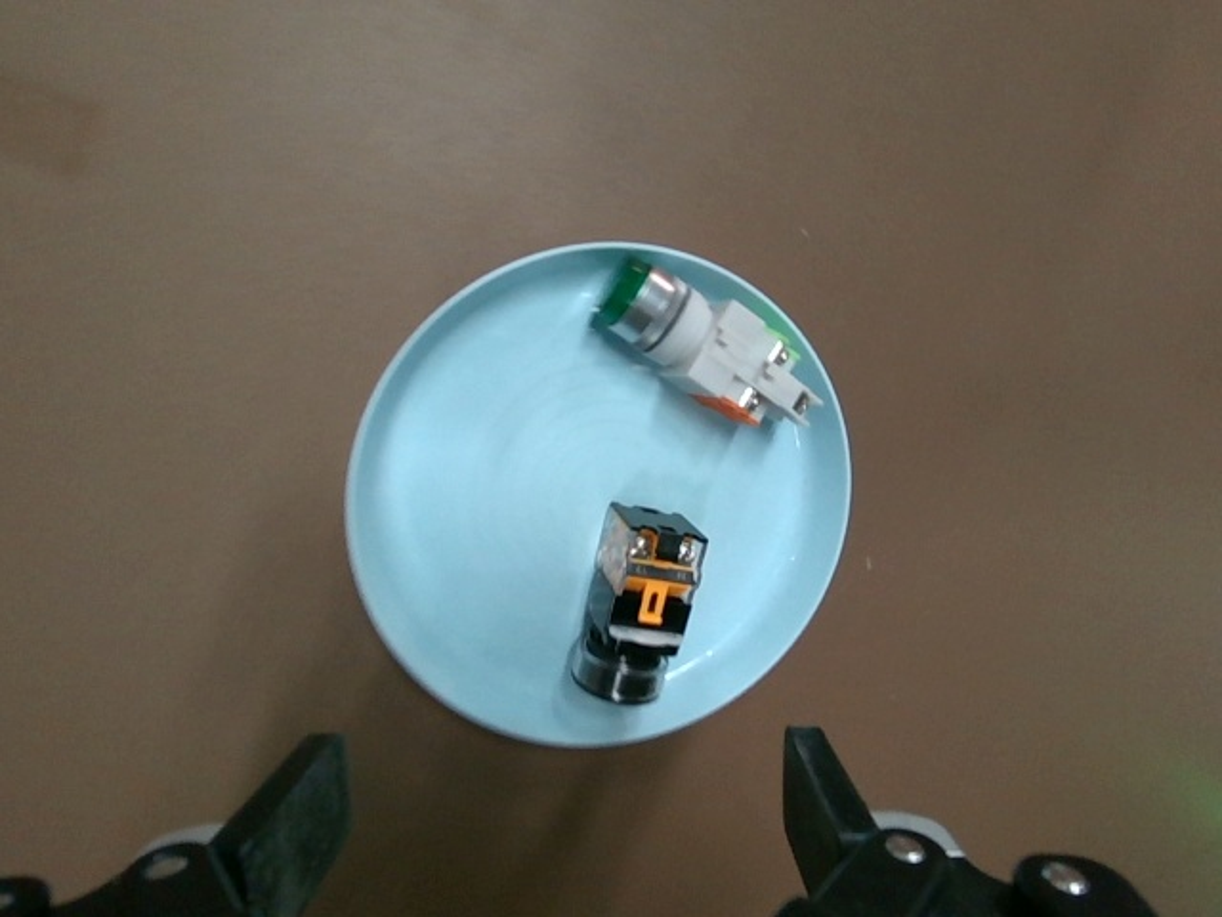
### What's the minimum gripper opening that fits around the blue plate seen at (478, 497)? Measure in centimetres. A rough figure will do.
19 cm.

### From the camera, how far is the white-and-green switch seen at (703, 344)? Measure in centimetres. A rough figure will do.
24 cm.

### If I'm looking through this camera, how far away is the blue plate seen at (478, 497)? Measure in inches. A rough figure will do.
11 in.

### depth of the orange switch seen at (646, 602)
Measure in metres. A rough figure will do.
0.25 m.

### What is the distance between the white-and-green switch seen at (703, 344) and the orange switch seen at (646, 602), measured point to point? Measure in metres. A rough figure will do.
0.09 m.

